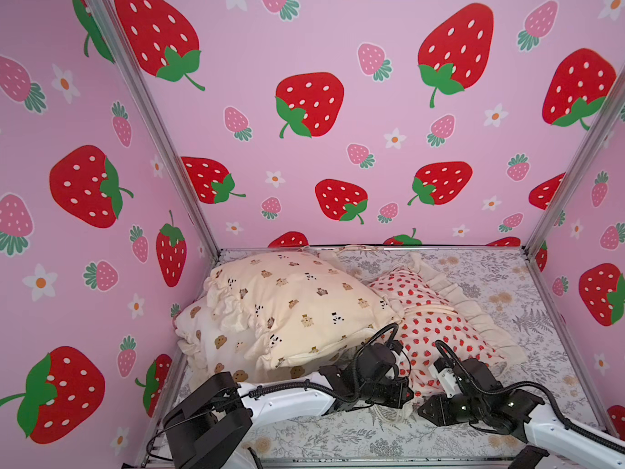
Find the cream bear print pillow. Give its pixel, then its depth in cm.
(291, 309), 79.5 cm
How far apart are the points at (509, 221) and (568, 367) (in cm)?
52.7
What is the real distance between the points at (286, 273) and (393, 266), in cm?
44.4
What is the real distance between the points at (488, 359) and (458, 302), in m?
0.215
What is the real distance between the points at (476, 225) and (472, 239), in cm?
7.7
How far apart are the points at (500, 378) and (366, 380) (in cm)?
48.7
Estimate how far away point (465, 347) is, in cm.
92.0
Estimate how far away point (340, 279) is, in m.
0.968
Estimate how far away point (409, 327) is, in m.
0.918
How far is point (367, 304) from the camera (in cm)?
88.1
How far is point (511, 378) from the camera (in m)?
0.929
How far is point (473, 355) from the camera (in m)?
0.918
